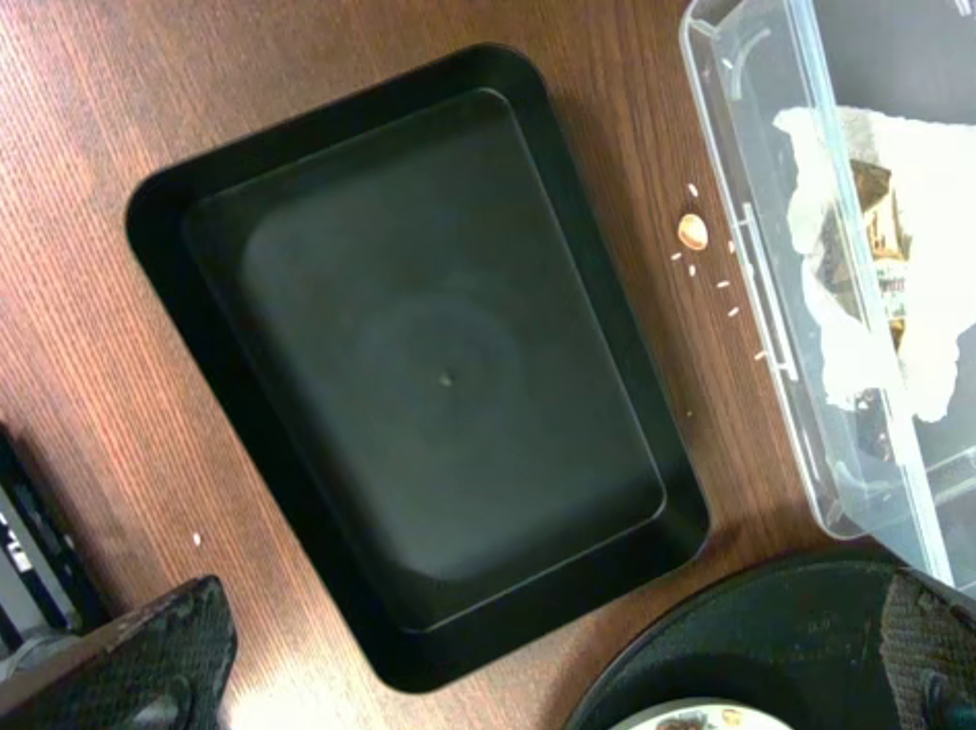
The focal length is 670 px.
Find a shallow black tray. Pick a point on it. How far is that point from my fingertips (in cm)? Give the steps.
Where the fingertips would meet: at (558, 611), depth ≈ 9.5 cm
Shallow black tray: at (370, 250), depth ≈ 32.9 cm
Forward = object depth - fingertip depth = 32.9 - 9.5 = 23.4 cm
Right of the fingertips ≈ -9.5 cm
Down from the fingertips ≈ -9.4 cm
Distance = √(forward² + right² + down²) = √(23.4² + (-9.5)² + (-9.4)²) = 26.9 cm
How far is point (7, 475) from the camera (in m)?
0.306
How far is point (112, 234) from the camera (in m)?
0.305
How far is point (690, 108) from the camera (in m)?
0.351
